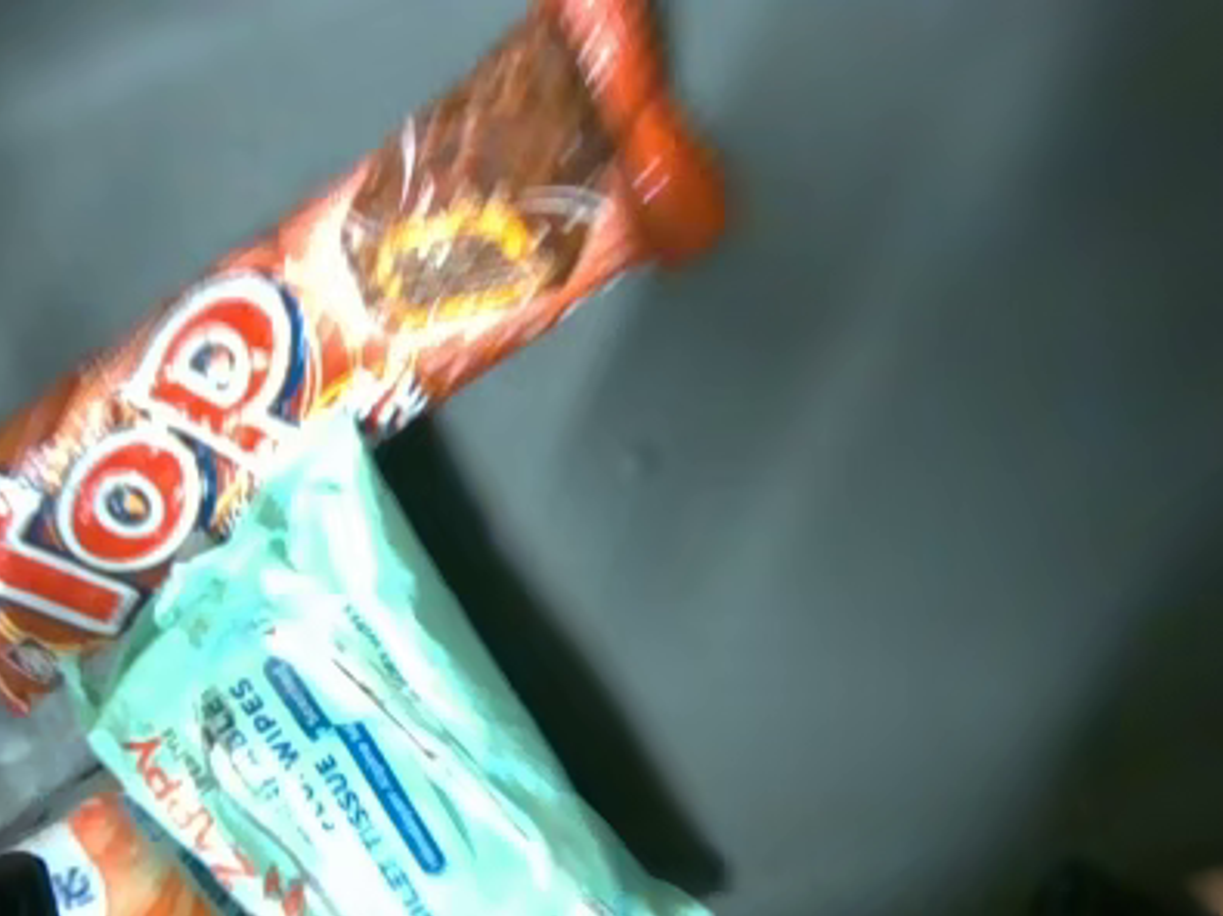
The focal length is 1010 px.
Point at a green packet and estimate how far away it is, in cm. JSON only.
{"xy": [317, 731], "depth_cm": 18.0}
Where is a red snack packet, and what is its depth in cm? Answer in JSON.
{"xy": [537, 187], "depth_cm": 16.7}
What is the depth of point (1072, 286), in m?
0.185
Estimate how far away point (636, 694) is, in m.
0.208
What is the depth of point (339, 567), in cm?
17.8
